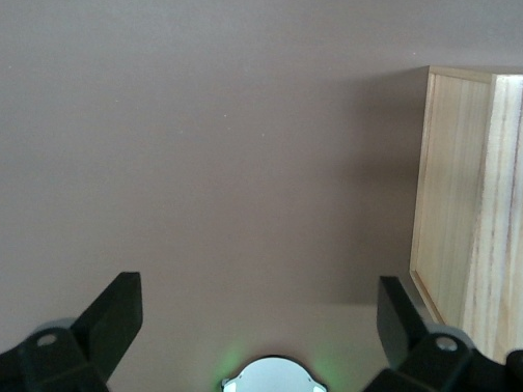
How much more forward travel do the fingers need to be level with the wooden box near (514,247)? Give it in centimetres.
About 26.8 cm.
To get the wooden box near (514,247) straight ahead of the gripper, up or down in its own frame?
Down.
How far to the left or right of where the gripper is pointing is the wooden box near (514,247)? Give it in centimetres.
26.0 cm right.
